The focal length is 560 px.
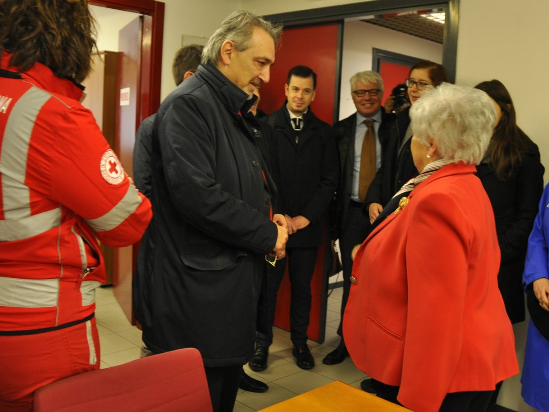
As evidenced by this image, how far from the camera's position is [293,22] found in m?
4.17

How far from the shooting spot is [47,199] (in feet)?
4.24

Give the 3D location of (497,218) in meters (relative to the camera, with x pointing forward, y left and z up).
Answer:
(2.85, -1.13, -0.06)

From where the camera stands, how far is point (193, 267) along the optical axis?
1.83 meters

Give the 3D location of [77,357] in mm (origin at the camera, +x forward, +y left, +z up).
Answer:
(1346, 468, -360)

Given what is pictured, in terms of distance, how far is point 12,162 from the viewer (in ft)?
4.07

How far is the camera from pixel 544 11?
2.86 m

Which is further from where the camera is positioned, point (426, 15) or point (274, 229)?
point (426, 15)

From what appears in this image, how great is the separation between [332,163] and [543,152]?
1.30m

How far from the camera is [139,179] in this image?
8.51ft

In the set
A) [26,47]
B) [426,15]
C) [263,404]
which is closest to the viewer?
[26,47]

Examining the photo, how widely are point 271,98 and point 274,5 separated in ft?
2.31

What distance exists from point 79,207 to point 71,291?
21cm

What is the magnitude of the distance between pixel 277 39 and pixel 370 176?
1.74 meters

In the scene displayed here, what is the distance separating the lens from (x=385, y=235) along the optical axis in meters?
1.67

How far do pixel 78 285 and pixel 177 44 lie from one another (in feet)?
10.4

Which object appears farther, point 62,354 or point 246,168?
point 246,168

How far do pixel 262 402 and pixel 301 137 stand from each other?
1.65 meters

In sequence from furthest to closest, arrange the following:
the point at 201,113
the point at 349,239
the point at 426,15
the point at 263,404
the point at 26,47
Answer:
1. the point at 426,15
2. the point at 349,239
3. the point at 263,404
4. the point at 201,113
5. the point at 26,47

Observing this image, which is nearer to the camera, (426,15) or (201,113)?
(201,113)

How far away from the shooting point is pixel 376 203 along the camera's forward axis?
11.1 feet

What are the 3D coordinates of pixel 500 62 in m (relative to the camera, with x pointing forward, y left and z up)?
(3.05, -1.23, 0.78)

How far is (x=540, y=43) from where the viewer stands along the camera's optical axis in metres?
2.88
